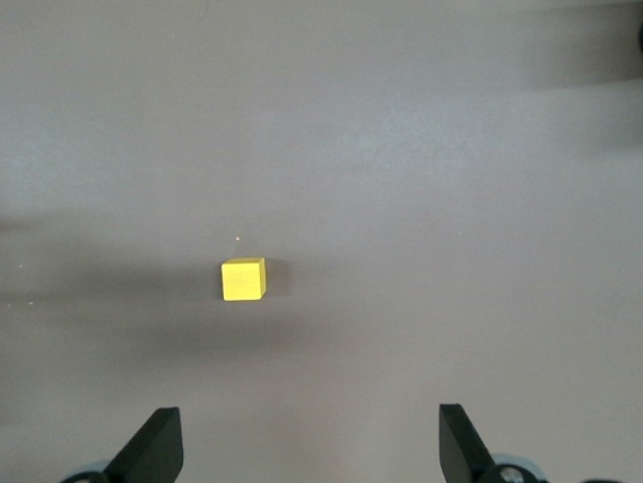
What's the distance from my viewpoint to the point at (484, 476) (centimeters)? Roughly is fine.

11

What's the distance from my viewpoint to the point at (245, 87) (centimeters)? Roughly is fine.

60

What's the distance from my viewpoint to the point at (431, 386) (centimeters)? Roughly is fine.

63

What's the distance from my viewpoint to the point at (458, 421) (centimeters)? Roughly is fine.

13

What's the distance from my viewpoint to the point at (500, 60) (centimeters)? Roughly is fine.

58

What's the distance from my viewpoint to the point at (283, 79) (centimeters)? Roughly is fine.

59

